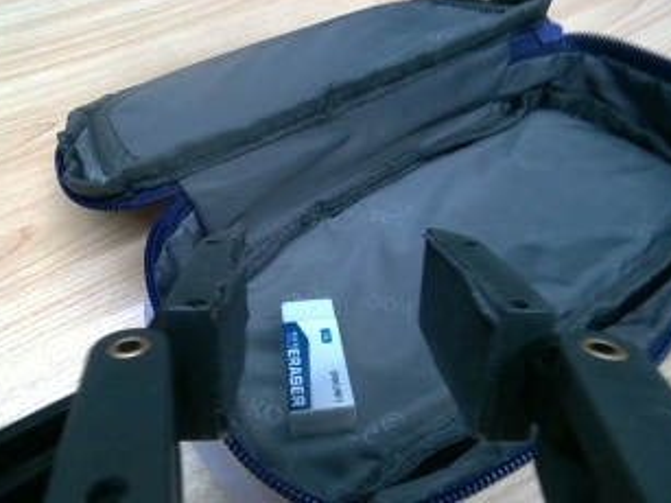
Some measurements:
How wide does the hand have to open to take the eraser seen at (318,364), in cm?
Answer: 1.8 cm.
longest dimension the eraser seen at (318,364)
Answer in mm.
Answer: 40 mm.
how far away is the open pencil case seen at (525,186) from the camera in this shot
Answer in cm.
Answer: 19.5 cm.
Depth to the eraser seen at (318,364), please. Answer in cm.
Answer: 14.1 cm.
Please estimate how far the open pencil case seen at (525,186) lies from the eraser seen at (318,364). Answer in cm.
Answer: 12.0 cm.
